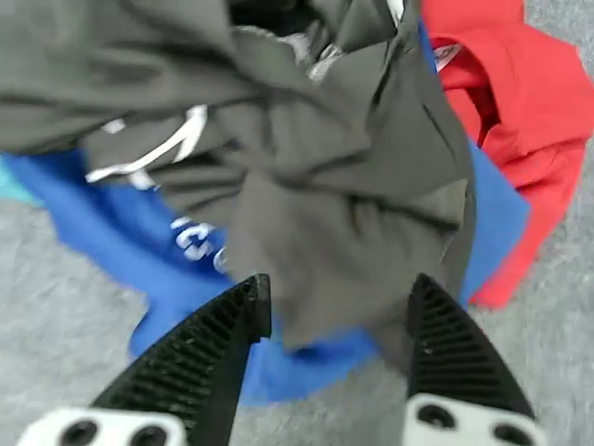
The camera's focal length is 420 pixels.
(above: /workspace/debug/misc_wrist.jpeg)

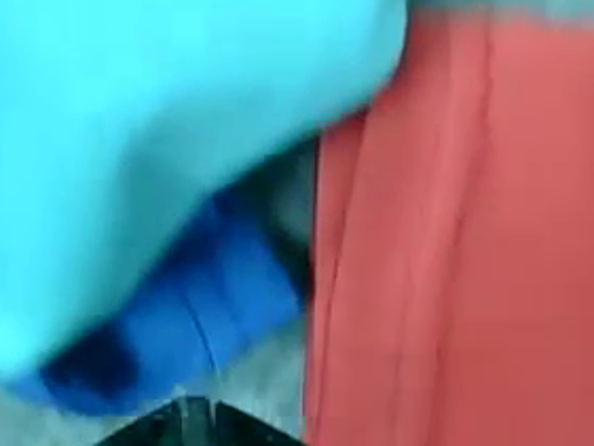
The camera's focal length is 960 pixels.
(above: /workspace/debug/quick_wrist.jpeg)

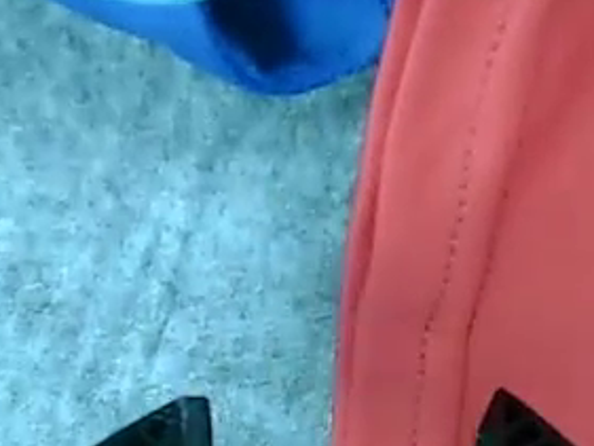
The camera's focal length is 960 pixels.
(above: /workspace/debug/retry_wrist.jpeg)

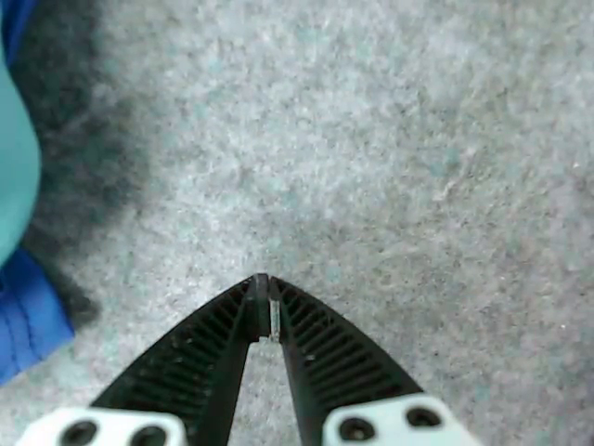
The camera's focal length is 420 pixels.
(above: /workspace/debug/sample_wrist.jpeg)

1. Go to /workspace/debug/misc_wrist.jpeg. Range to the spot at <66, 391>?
0.219 m from the camera.
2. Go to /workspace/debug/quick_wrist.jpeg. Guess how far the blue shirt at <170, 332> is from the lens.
About 0.143 m.
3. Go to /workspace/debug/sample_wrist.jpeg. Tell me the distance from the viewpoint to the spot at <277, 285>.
Roughly 0.123 m from the viewpoint.
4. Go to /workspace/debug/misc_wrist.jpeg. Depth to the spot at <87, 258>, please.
0.216 m from the camera.
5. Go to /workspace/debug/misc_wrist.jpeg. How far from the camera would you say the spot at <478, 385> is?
The spot at <478, 385> sits about 0.081 m away.
